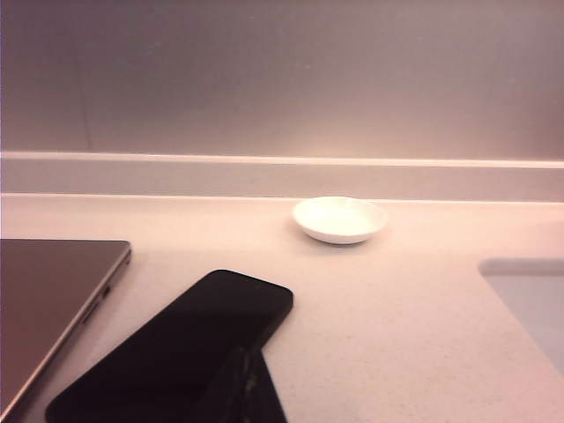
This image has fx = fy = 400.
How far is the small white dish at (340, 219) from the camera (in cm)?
43.4
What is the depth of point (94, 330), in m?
0.292
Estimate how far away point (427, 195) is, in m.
0.535
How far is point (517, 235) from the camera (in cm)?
45.5
